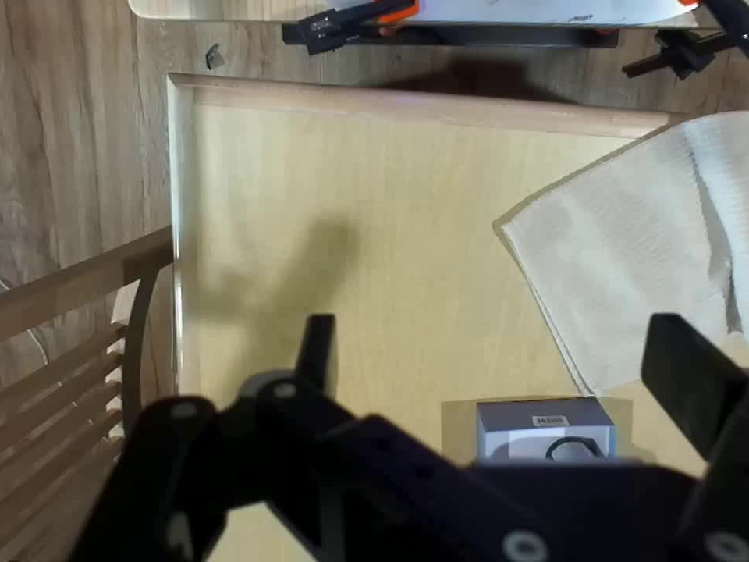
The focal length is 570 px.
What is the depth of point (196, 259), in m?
0.55
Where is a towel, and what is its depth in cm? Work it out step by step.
Pixel: (704, 229)
Endpoints: (678, 126), (730, 331)
Span in pixels = sqrt((730 - 678)^2 + (331 - 126)^2) = 211 px
Physical span ≈ 20.2 cm
Depth = focal length * physical span / span in pixels = 570 * 20.2 / 211 = 54.6 cm
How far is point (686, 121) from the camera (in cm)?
50.7
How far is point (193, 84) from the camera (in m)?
0.50
